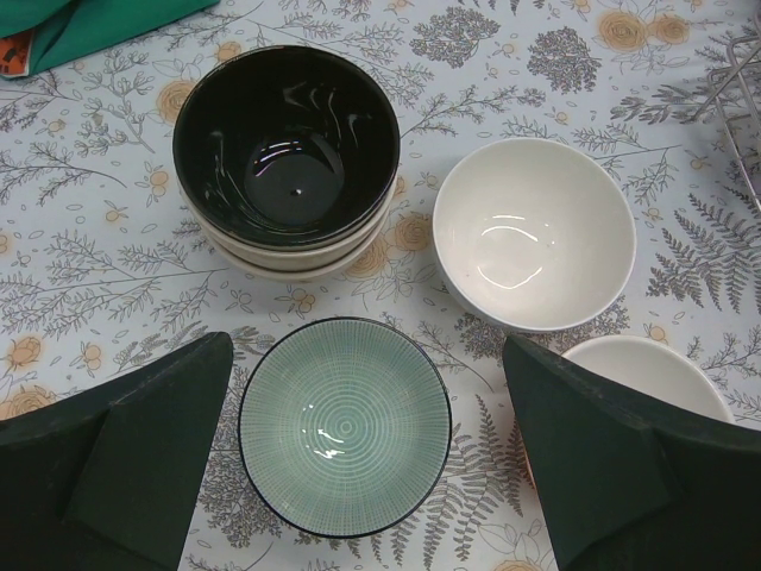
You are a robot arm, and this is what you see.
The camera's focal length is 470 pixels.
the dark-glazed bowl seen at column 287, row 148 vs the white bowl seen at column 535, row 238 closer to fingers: dark-glazed bowl
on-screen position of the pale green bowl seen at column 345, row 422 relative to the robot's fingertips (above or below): below
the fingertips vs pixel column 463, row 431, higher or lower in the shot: higher
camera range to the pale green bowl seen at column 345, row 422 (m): 0.295
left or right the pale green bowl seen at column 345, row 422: left
